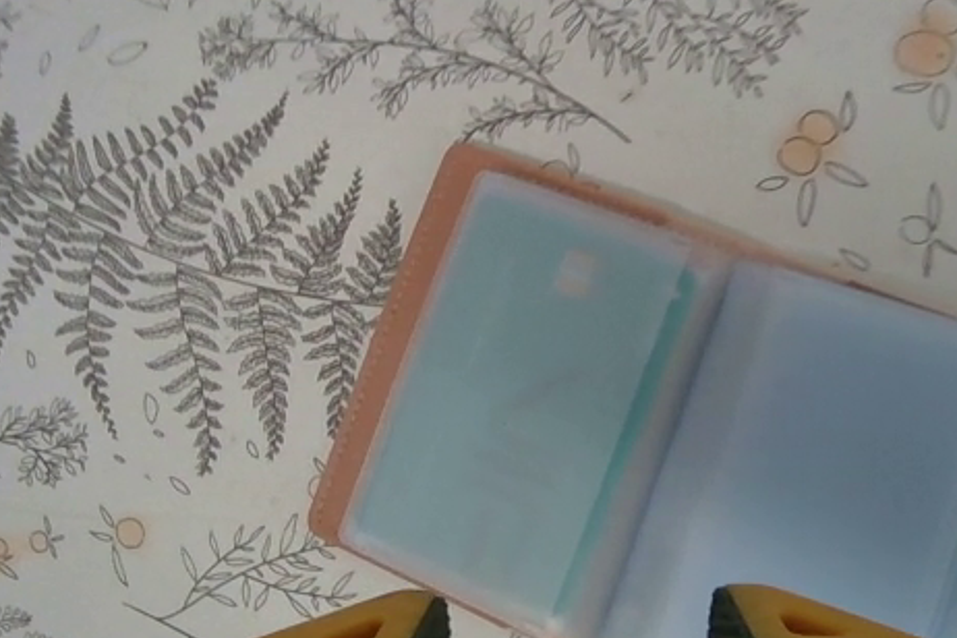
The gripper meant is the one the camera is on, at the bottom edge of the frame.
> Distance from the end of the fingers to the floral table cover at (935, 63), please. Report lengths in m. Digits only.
0.159
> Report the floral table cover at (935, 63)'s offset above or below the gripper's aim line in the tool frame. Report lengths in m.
0.045 up
